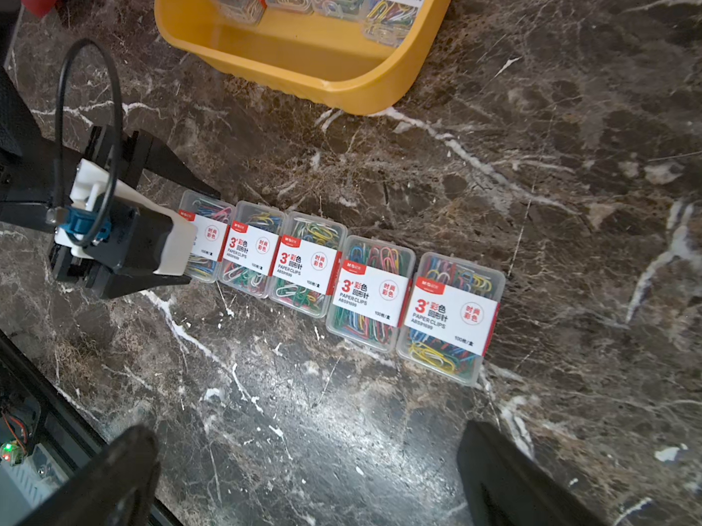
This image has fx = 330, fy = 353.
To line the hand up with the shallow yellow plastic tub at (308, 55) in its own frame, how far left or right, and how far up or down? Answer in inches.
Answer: Left by 0.1in, then up by 4.0in.
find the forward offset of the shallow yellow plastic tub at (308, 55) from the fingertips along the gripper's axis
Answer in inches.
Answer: Roughly 10.9in.
